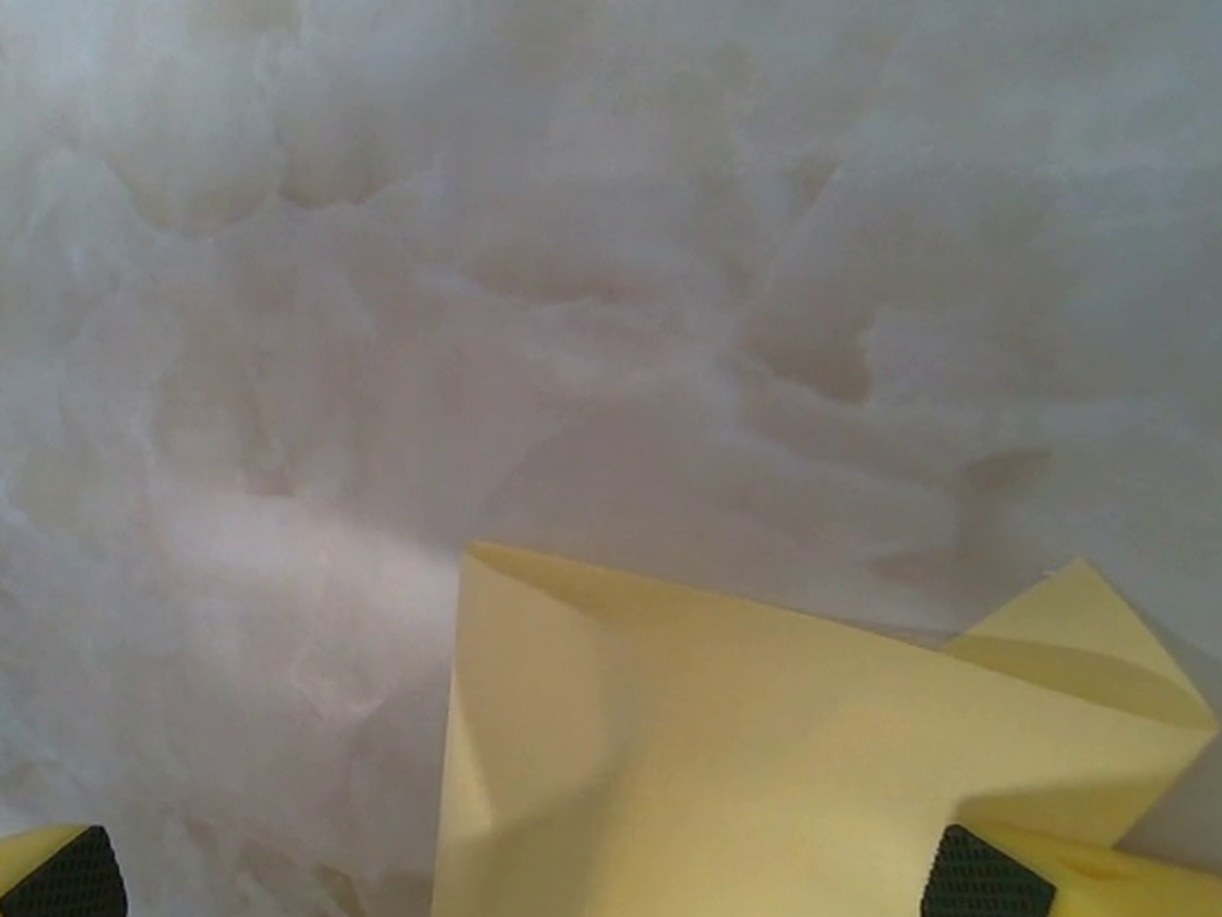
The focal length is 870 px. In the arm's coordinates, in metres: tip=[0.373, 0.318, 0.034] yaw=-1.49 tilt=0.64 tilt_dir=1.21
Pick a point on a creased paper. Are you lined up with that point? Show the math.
Creased paper: at (745, 776)
Going straight down, the gripper lands at: (632, 783)
Error right in the image: about 0.014 m
Error up in the image: about 0.005 m
Image right, in the arm's axes = (cos(yaw), sin(yaw)) = (cos(-1.49), sin(-1.49)) = (0.081, -0.997)
Image up, in the arm's axes = (-sin(yaw), cos(yaw)) = (0.997, 0.081)
Move = error right * image right + error up * image up = 0.014 * (0.081, -0.997) + 0.005 * (0.997, 0.081) = (0.006, -0.014) m
New position = tip + move = (0.373, 0.318) + (0.006, -0.014) = (0.379, 0.304) m
Length of the move = sqrt(0.006^2 + (-0.014)^2) = 0.015 m
Lined up (within 0.02 m)? 0.015 < 0.02, so yes
